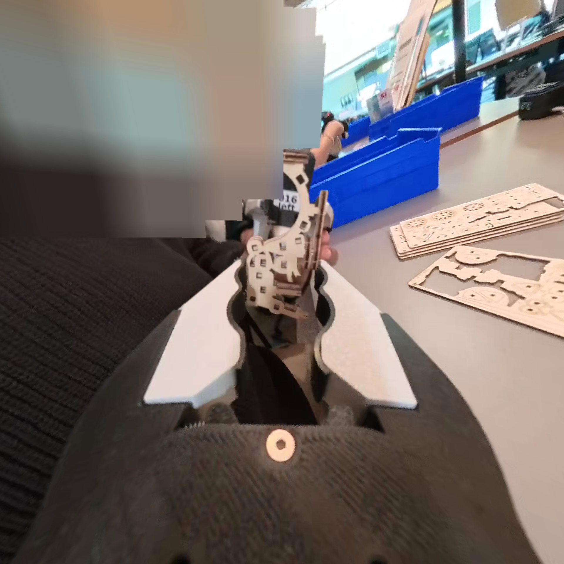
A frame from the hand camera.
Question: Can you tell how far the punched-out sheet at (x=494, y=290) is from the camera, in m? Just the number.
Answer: 0.223

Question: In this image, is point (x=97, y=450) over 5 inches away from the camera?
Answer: No.

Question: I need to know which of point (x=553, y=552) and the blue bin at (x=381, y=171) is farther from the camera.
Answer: blue bin at (x=381, y=171)

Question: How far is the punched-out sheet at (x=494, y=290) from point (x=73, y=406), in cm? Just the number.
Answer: 33.5

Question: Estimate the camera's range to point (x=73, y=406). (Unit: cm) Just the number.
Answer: 13.0

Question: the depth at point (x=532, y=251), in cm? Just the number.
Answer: 24.5

